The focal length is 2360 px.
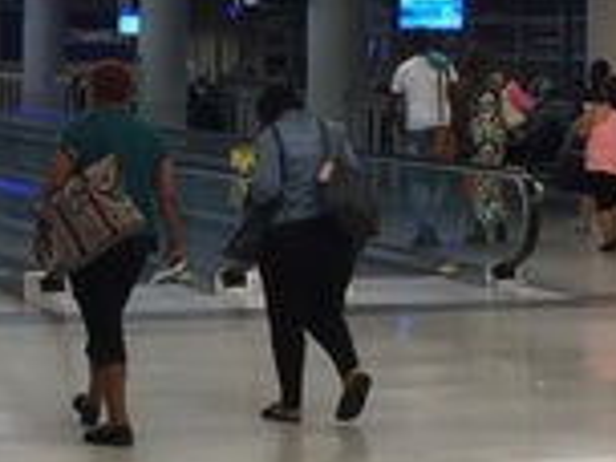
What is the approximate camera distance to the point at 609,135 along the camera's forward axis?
19.0 metres

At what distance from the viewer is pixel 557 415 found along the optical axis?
1012 cm

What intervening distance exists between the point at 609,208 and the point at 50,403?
31.2 ft

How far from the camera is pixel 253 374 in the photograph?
11.3m

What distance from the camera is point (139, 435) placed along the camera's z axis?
9.48 m

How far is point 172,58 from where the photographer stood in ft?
132

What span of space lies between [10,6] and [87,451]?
48.5 metres

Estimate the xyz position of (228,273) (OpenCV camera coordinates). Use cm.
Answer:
(-47, 25, 1401)

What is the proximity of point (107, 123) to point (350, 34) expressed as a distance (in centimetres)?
2526

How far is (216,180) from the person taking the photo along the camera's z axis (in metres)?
16.0

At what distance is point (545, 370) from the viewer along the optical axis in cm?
1157

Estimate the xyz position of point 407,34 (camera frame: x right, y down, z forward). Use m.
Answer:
(1.68, -3.34, 40.01)

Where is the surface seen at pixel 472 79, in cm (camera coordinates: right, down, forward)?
(124, -115, 1790)

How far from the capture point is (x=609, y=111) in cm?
1915

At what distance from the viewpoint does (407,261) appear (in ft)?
55.2
